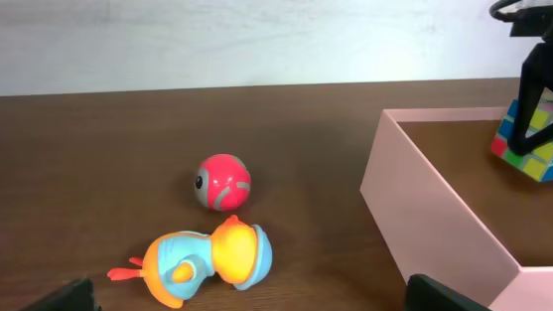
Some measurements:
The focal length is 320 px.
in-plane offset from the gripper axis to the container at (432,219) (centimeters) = right: 13.2, then down: 5.9
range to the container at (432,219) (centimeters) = 23.8
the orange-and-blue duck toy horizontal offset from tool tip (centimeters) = left: 3.8
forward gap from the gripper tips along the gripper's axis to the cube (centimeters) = 19.6
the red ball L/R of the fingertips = left
